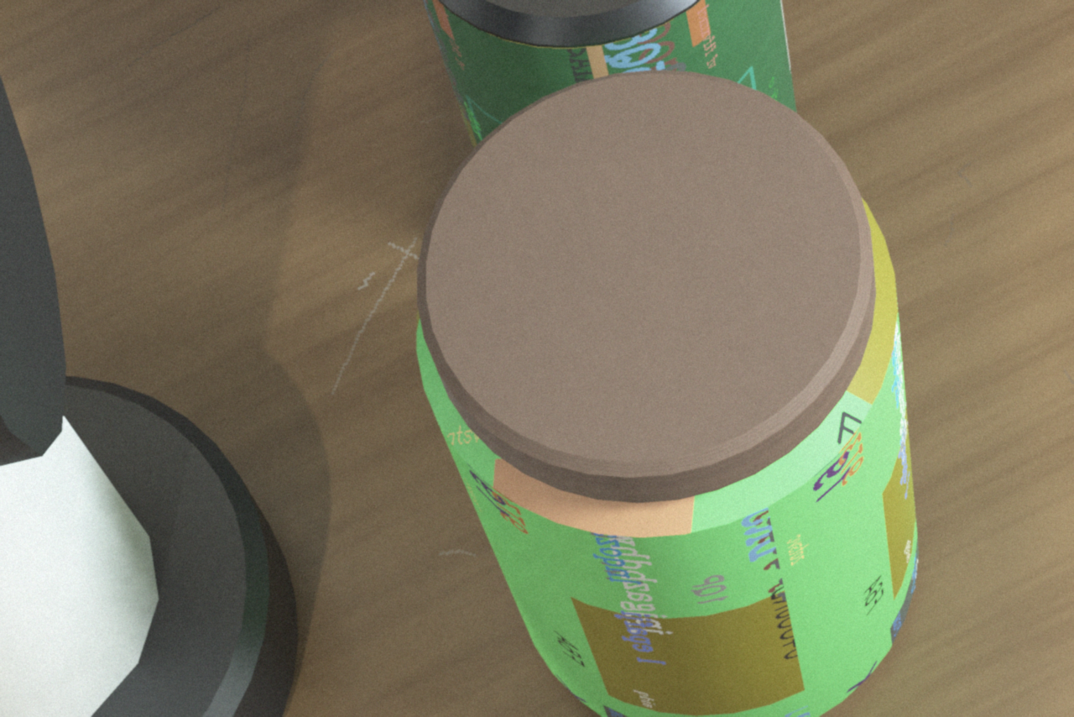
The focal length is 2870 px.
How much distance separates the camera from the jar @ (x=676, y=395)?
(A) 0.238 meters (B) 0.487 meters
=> B
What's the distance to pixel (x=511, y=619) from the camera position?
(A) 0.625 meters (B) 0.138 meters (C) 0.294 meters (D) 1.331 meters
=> A
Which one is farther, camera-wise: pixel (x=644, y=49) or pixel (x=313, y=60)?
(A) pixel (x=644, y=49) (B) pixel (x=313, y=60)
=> B
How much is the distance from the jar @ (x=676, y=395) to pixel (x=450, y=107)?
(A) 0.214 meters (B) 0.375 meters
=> A
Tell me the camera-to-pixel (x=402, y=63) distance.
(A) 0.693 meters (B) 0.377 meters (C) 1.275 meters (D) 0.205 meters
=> A
